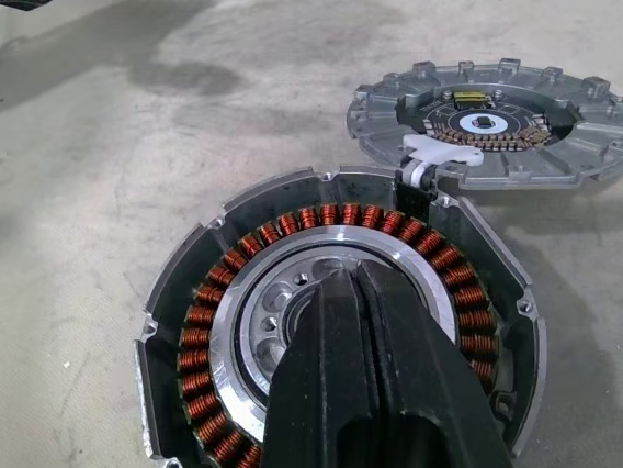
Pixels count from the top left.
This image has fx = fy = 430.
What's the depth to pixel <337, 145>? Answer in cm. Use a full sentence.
Pixel <337, 145> sits 18.4 cm from the camera.
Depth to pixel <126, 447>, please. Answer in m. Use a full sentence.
The camera sees pixel <126, 447> at a depth of 0.127 m.
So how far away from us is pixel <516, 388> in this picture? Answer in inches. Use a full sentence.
In this image, the depth of pixel <516, 388> is roughly 3.9 in.
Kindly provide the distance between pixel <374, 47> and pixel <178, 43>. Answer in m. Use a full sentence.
The Euclidean distance from pixel <374, 47> to pixel <178, 43> measures 0.121 m.
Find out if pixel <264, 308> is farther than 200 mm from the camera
No.
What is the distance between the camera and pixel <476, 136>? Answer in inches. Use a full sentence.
In this image, the depth of pixel <476, 136> is roughly 5.8 in.
